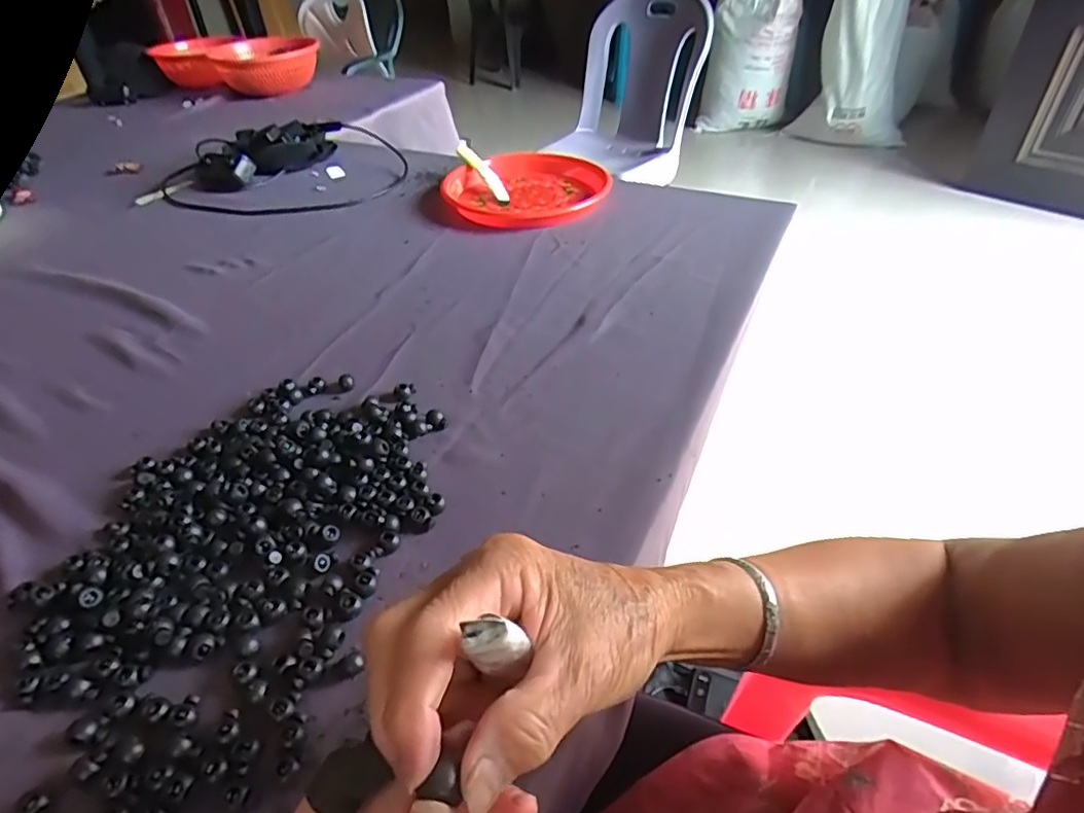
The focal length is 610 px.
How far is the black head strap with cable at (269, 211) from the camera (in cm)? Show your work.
Opposite edges: (176, 208), (389, 142)
True size ≈ 35.3 cm
Apparent size = √((389 - 176)² + (208 - 142)²) = 223 px
Depth = focal length · true size / apparent size = 610 · 35.3 / 223 = 96.6 cm
